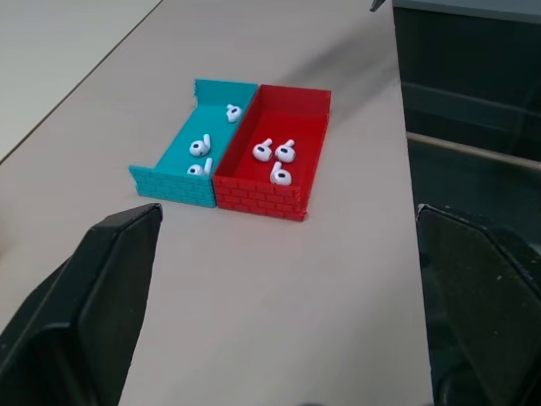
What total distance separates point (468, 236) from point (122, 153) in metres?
0.344

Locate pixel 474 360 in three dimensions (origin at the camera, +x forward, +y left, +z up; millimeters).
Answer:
(80, -41, -32)

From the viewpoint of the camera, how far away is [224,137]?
0.374m

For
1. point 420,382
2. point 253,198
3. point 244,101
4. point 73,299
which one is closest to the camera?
point 73,299

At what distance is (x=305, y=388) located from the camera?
214 millimetres

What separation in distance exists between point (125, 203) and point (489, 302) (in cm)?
29.4

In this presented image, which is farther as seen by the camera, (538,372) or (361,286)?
(361,286)

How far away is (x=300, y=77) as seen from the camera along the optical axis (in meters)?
0.452

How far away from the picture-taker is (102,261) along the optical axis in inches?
2.67

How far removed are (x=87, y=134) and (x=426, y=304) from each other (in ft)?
1.144

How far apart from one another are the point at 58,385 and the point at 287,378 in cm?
17.7

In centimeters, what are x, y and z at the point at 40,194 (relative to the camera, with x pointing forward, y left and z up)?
(33.2, 20.3, 0.7)

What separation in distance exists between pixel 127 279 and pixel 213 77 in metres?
0.419

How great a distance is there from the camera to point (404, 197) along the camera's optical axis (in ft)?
1.024

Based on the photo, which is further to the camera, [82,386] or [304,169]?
[304,169]

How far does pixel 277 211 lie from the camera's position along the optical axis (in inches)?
11.68

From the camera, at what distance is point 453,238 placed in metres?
0.085

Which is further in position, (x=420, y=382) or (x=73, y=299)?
(x=420, y=382)

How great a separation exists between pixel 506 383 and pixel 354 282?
191mm

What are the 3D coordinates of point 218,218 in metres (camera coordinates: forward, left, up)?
(0.305, 0.041, -0.012)

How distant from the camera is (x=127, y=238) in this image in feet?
0.250

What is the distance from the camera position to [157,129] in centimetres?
39.1

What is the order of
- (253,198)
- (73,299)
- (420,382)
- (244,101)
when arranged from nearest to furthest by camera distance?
(73,299)
(420,382)
(253,198)
(244,101)
